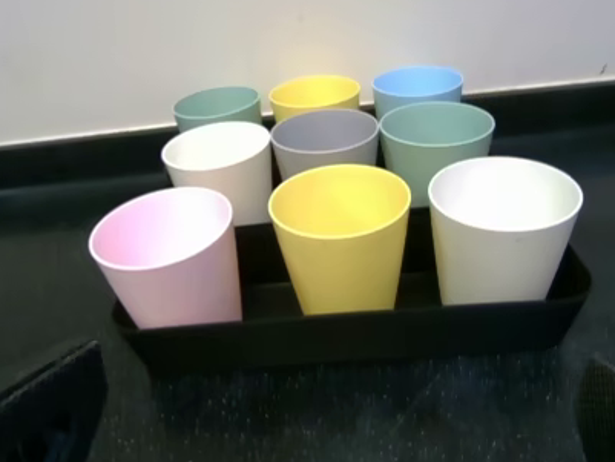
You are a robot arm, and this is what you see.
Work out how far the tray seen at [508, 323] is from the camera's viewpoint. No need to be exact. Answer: 29cm
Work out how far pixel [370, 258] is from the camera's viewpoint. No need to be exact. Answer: 28cm
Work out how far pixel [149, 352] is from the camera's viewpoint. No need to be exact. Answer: 30cm
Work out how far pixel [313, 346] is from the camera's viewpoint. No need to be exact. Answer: 30cm
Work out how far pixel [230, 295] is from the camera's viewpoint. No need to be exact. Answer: 31cm
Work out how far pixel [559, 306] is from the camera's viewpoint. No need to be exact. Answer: 28cm
